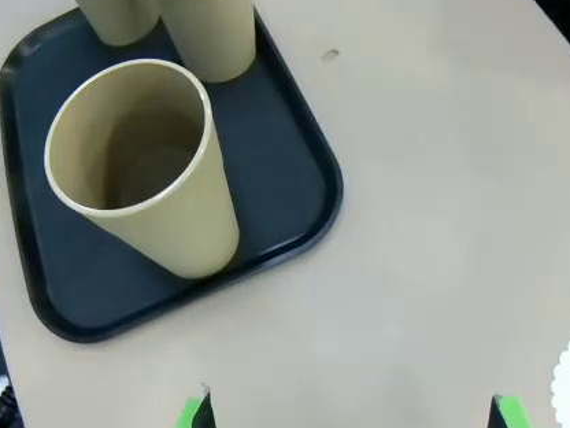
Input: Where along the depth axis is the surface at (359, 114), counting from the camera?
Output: The depth is 16.1in.
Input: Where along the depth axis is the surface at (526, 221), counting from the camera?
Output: The depth is 14.4in.
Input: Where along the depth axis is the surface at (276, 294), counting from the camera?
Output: The depth is 14.1in.
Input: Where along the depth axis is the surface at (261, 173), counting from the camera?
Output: The depth is 15.4in.
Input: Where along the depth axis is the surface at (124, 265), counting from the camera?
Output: The depth is 14.6in.
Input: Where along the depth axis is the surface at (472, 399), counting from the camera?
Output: The depth is 12.6in.
